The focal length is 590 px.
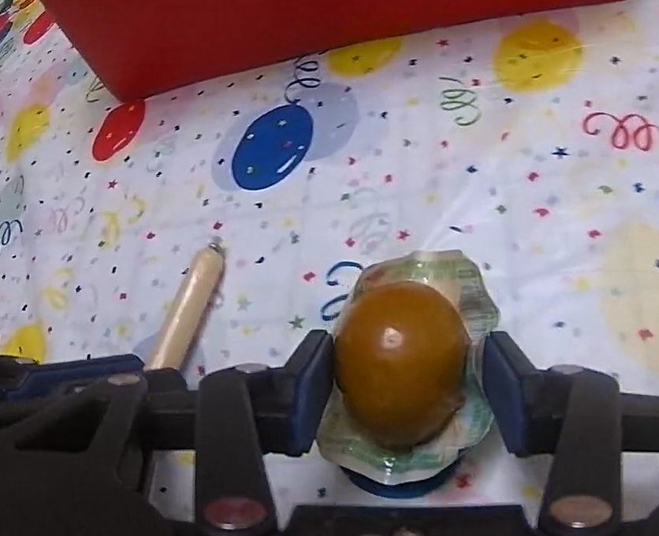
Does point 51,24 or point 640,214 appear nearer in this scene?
point 640,214

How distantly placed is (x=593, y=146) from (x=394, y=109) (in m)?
0.08

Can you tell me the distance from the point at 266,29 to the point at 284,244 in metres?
0.11

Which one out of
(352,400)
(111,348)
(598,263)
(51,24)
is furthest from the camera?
(51,24)

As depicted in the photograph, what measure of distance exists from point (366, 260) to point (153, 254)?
9.7 centimetres

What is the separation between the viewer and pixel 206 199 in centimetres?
25.0

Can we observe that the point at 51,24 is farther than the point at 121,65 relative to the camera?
Yes

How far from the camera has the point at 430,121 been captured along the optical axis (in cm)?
22.4

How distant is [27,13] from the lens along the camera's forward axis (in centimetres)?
48.1

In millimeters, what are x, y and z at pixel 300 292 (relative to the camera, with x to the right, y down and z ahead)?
(-10, 9, 208)

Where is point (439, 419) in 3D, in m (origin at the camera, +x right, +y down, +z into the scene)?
(0.025, 0.037, 0.136)

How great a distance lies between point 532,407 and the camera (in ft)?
0.31

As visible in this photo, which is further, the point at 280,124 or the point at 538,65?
the point at 280,124

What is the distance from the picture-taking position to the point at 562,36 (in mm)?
221

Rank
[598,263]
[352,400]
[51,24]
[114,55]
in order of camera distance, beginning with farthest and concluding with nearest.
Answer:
1. [51,24]
2. [114,55]
3. [598,263]
4. [352,400]

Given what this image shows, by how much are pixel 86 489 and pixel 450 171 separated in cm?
17.5

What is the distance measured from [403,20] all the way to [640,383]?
0.18m

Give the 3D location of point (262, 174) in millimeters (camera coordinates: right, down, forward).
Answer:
(-29, -39, 244)

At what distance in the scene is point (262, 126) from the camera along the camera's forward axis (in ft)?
0.85

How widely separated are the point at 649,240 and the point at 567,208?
3.0cm

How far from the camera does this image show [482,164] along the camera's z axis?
8.03 inches

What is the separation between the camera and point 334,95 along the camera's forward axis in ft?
0.83

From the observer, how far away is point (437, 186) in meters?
0.21
